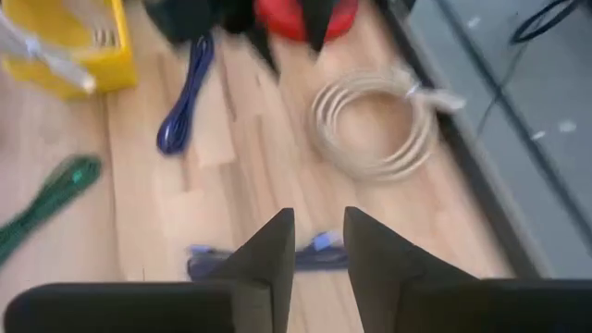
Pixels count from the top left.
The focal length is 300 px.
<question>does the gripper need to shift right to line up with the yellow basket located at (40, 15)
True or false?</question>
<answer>False</answer>
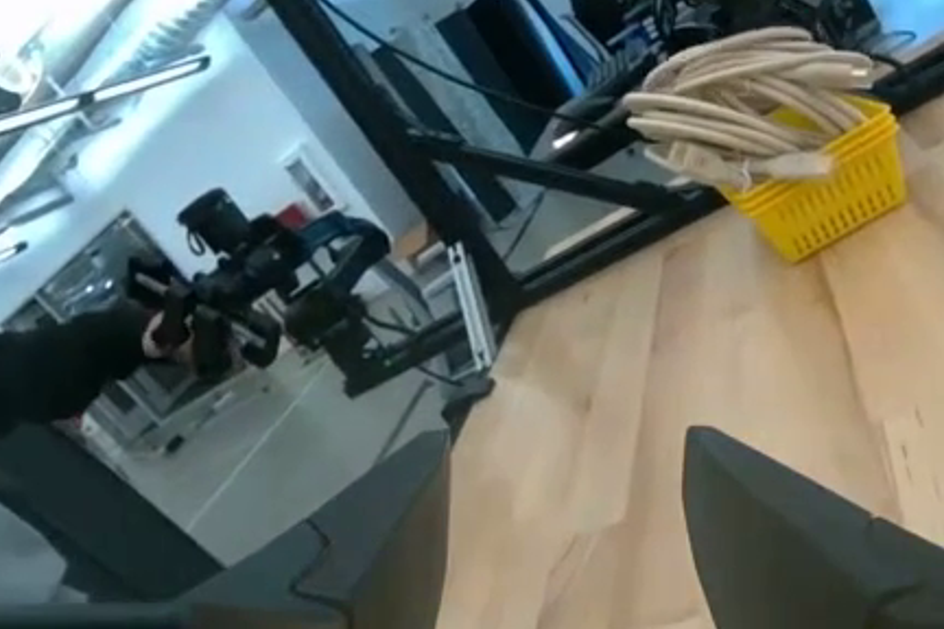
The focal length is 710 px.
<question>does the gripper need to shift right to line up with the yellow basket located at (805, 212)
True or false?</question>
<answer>True</answer>
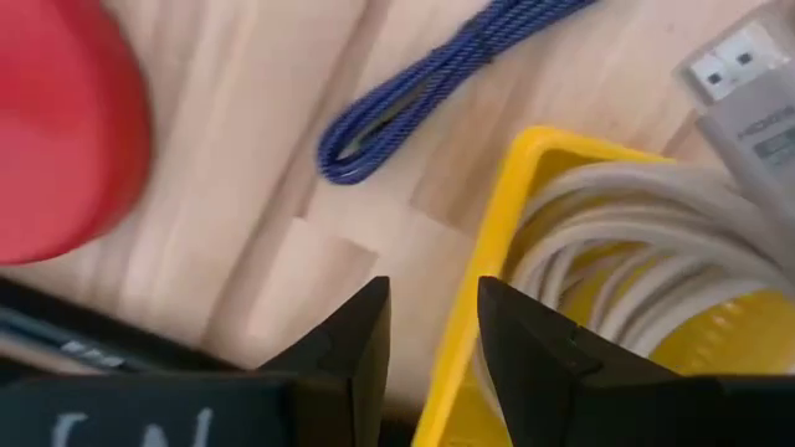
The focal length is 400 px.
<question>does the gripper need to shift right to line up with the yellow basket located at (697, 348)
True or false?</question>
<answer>True</answer>
